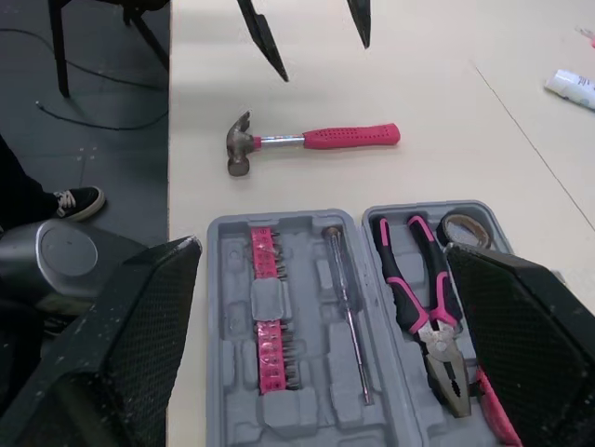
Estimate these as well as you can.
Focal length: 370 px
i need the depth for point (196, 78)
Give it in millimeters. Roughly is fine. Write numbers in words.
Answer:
Four hundred twenty-four millimetres.
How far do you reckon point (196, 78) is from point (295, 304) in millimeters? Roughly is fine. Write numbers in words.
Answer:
Three hundred one millimetres.
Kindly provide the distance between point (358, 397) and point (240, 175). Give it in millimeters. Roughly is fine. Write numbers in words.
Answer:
Two hundred fifteen millimetres.
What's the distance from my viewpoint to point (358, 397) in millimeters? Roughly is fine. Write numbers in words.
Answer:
Two hundred thirty-one millimetres.
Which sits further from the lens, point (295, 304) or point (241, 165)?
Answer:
Point (241, 165).
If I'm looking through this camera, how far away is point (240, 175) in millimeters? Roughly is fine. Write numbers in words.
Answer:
Three hundred forty-four millimetres.
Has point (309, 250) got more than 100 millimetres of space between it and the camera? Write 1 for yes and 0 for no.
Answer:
1
